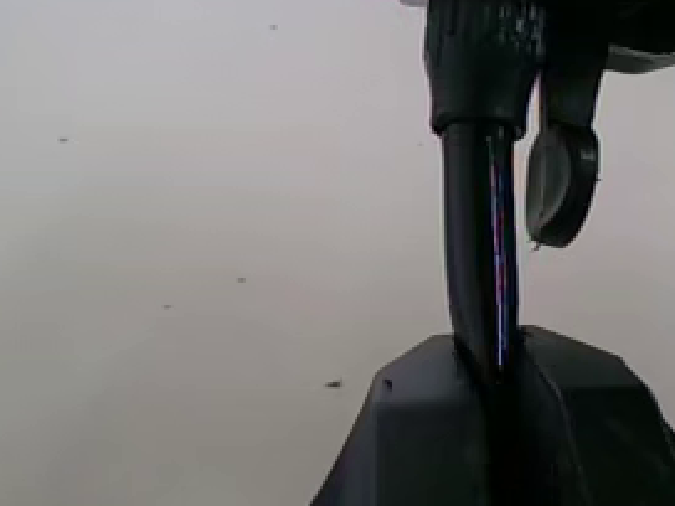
(1) If I'm looking through this camera, how far away is the spot at (542, 164)?
Options: 0.236 m | 0.108 m | 0.050 m
Solution: 0.108 m
(2) Is distance camera to the black hose at pixel (475, 254) smaller than 0.2 m?
Options: No | Yes
Solution: Yes
(3) what depth is the spot at (502, 95) at
Options: 0.097 m | 0.150 m | 0.359 m | 0.232 m
Solution: 0.097 m
(4) I want the depth gap: how far behind the spot at (559, 398) is the spot at (572, 127)?
Options: 0.007 m | 0.003 m | 0.028 m | 0.014 m
Solution: 0.028 m
(5) For this image, determine the depth of the spot at (574, 73).
Options: 0.104 m | 0.059 m
Solution: 0.104 m
(6) From this vantage point, how far off is the spot at (465, 291)?
Options: 0.015 m | 0.098 m | 0.053 m | 0.028 m
Solution: 0.098 m
